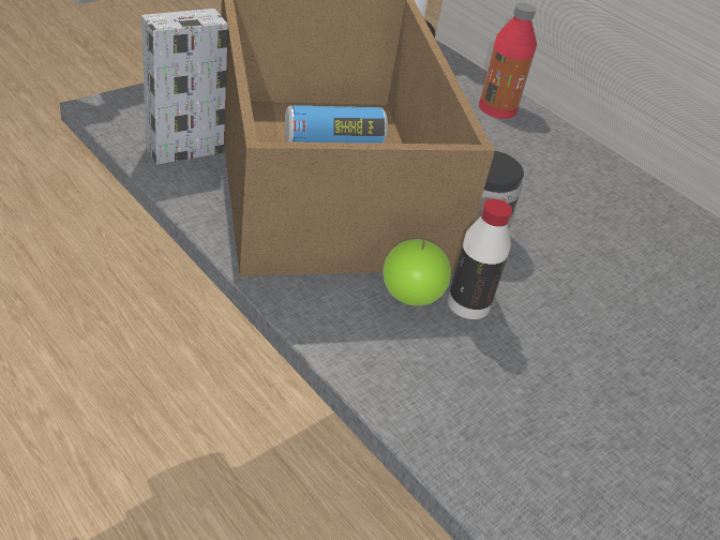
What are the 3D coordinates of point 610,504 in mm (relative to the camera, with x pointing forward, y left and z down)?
(761, -230, 215)

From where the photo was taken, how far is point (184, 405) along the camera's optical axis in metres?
1.875

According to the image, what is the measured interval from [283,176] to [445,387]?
0.270m

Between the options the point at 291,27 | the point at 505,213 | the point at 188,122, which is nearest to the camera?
the point at 505,213

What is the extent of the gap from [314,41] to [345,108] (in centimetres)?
11.6

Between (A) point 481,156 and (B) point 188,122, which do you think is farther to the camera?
(B) point 188,122

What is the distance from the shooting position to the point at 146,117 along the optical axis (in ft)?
3.431

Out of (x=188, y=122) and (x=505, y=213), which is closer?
(x=505, y=213)

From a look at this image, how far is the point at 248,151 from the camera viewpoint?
814 millimetres

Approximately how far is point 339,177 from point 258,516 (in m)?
1.043

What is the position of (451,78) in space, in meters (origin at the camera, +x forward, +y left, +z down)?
(0.977, -0.109, -0.227)

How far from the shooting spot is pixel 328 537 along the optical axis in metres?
1.679

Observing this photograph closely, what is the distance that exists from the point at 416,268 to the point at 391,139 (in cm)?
34.5

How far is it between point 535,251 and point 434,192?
0.664 ft

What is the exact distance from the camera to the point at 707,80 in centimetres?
119.1

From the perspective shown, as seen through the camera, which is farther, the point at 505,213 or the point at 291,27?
the point at 291,27

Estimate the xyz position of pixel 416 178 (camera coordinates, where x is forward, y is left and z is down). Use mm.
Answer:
(875, -60, -97)

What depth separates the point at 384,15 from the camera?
1.142 m

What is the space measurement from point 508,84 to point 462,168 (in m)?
0.402

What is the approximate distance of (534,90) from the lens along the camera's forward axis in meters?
1.445

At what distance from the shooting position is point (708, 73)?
118.5 centimetres

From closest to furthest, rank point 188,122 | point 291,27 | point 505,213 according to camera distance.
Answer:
point 505,213 → point 188,122 → point 291,27

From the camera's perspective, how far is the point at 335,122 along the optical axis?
3.610 feet
